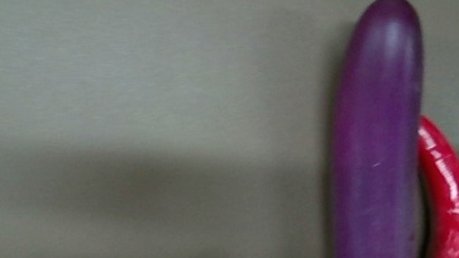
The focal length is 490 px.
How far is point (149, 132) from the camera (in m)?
0.251
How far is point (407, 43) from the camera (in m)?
0.216
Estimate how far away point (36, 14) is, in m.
0.244
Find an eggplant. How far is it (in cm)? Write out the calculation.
Location: (377, 113)
Opposite edges: (332, 186), (418, 188)
Size in pixels = √((418 - 332)² + (188 - 186)²) = 86 px
Actual size ≈ 4.0 cm
Depth = focal length · actual size / size in pixels = 490 · 4.0 / 86 = 22.8 cm
